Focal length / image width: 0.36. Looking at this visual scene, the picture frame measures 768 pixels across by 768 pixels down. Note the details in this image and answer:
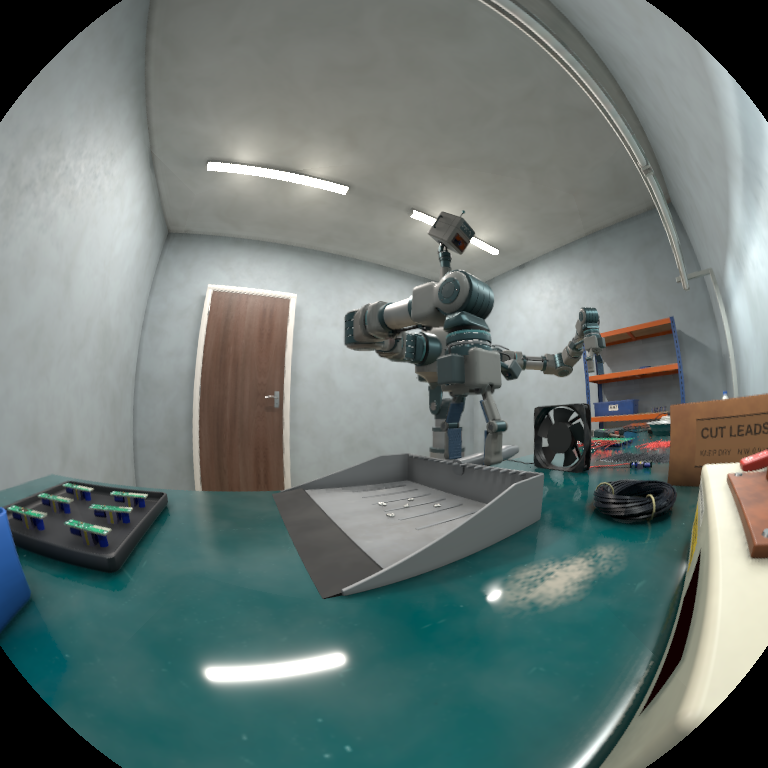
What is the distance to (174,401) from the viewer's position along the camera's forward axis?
2039mm

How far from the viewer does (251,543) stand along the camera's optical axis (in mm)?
185

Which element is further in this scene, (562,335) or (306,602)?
(562,335)

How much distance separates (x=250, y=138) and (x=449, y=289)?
2.080 meters

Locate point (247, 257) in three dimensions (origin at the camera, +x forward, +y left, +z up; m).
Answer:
(2.474, 1.421, 1.317)

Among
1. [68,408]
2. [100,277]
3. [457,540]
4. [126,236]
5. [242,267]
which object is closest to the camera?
[457,540]

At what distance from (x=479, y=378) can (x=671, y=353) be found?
2647 millimetres

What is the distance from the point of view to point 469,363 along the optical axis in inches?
13.07

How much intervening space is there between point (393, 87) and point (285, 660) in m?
2.068

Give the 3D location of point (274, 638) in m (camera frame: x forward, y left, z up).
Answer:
(0.084, 0.051, -0.118)

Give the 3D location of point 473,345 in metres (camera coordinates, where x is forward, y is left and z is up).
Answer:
(0.337, -0.112, 0.048)

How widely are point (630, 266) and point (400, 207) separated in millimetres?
2306

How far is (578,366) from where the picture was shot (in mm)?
2384

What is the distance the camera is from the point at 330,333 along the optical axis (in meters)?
2.851

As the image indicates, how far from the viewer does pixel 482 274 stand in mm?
3381

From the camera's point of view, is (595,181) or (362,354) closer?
(595,181)

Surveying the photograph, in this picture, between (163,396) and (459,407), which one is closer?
(459,407)

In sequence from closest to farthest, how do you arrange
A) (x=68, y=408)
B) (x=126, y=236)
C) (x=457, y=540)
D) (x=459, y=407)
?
(x=457, y=540), (x=459, y=407), (x=68, y=408), (x=126, y=236)

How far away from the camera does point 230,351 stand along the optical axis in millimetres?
2251

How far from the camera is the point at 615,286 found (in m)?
1.962

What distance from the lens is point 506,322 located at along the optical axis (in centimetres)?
326.2

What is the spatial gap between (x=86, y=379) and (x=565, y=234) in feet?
13.997

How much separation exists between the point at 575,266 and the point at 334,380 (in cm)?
289.6
